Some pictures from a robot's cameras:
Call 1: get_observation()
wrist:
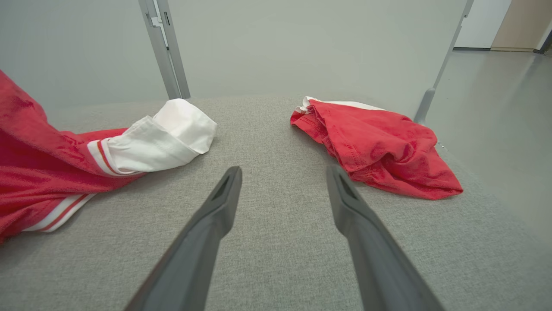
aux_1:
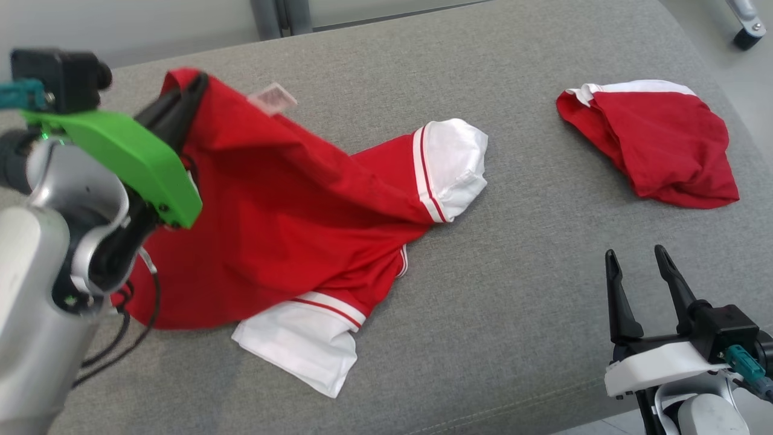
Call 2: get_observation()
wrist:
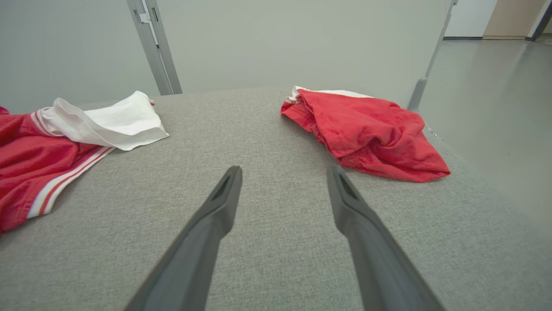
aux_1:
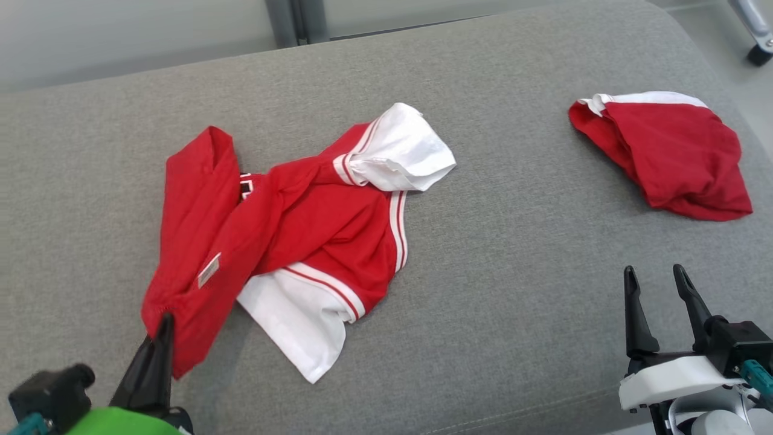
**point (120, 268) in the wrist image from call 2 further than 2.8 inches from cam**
Yes

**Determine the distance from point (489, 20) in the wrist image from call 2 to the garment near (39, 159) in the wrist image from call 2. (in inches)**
188.9 inches

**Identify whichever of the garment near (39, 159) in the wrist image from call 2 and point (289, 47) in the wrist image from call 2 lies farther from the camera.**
Point (289, 47) in the wrist image from call 2

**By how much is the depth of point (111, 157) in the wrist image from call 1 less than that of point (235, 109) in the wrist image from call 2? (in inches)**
6.4 inches

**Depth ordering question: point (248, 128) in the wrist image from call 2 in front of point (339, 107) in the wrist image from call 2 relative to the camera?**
No

